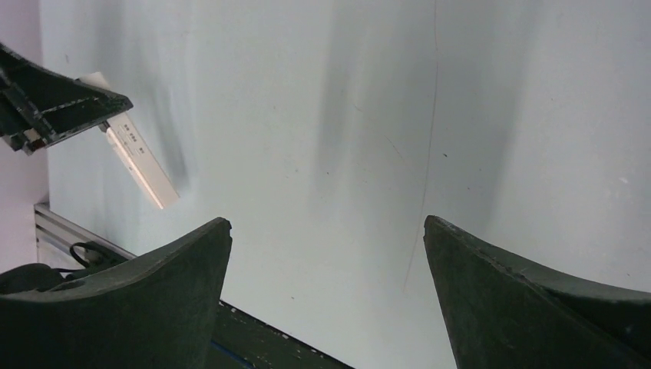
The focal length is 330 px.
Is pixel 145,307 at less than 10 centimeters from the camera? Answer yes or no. yes
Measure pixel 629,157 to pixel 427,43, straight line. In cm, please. about 14.9 centimeters
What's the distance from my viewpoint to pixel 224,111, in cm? about 36.3 centimeters
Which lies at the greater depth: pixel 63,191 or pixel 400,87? pixel 63,191
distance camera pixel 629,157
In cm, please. about 19.9 centimeters
